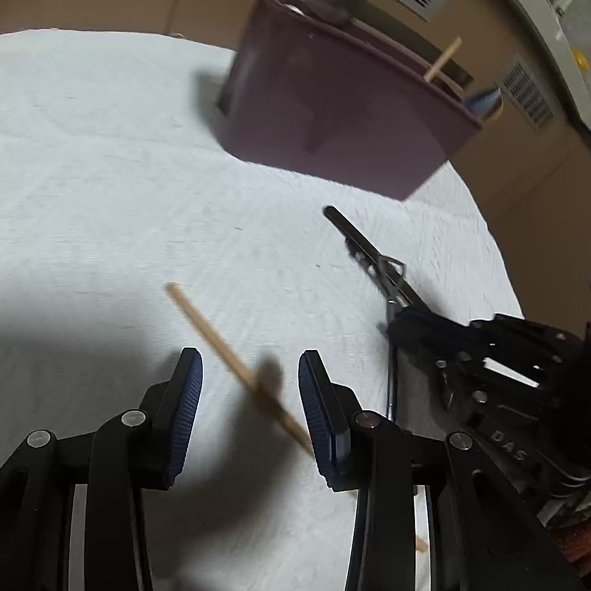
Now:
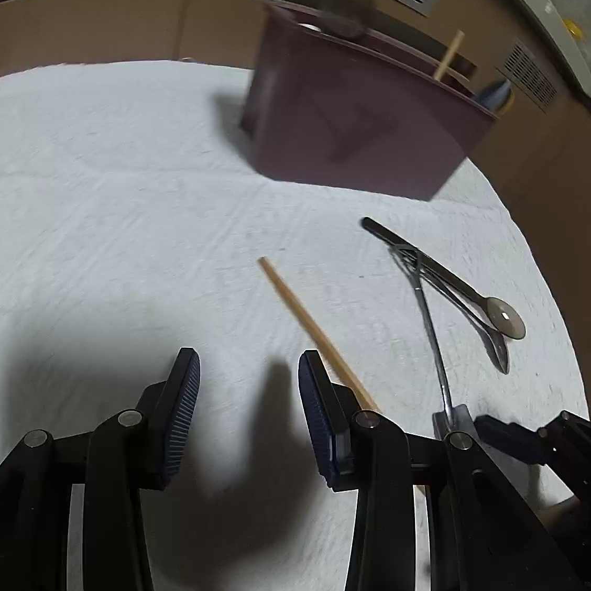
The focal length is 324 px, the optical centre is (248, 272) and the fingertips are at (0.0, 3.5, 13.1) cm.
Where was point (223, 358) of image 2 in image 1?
[162, 330]
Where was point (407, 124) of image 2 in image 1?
[389, 120]
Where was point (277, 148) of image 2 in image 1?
[248, 128]
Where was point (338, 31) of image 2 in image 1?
[322, 15]
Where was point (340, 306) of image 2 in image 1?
[291, 293]
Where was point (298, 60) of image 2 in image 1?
[278, 41]
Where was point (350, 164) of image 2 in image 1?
[323, 153]
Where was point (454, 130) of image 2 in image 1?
[437, 132]
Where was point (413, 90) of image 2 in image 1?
[399, 88]
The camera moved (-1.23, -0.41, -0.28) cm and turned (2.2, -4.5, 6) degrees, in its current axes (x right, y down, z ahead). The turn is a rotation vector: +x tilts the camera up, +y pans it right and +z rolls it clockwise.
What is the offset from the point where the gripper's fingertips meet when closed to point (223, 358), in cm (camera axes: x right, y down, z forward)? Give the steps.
In image 1: (162, 330)
Lens distortion: too large to triangulate
Depth ≈ 13.6 cm
Right of the camera = (x - centre x) · depth / focal length = (223 - 248) · 13.6 / 324 = -1.0 cm
Down from the camera = (y - centre y) · depth / focal length = (358 - 272) · 13.6 / 324 = 3.6 cm
Offset = (right, down, depth) - fingertips = (-1.0, 3.6, 13.6) - (0.0, 3.5, 13.1) = (-1.0, 0.1, 0.5) cm
Between the fingers? yes
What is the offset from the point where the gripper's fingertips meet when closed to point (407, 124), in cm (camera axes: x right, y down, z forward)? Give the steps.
In image 1: (389, 120)
Lens distortion: large, but it mostly cancels out here
With the camera's turn undone = (389, 120) rotated by (-2.2, 4.5, -6) degrees = (401, 114)
Parallax in y = 114 - 124 = -10 px
Pixels from centre = 114 - 272 = -158 px
Depth = (focal length · move down - pixels from centre · move ahead) / parallax = (324 · (-0.41) - (-158) · (-0.28)) / (-10) = (-132.84 - 44.24) / (-10) = -177.08 / (-10) = 17.7 cm
Right of the camera ≈ 10.4 cm
Down from the camera ≈ -9.7 cm
Offset = (right, down, depth) - fingertips = (10.4, -9.7, 17.7) - (0.0, 3.5, 13.1) = (10.4, -13.2, 4.6) cm
Between the fingers? no
